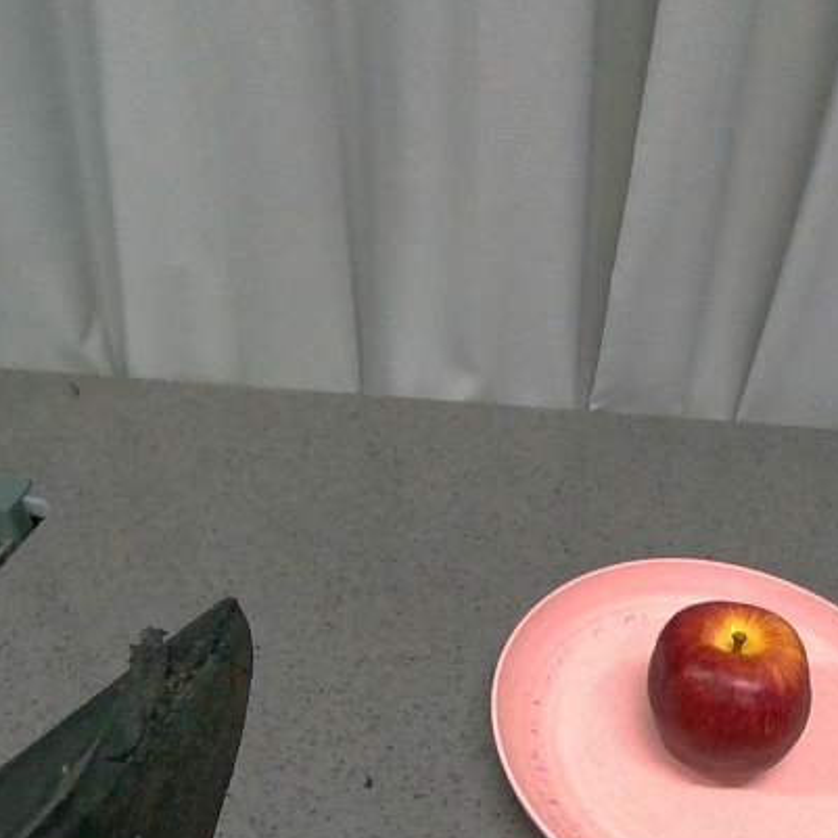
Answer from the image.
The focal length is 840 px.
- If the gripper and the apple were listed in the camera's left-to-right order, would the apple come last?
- Yes.
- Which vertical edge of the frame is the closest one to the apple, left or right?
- Right.
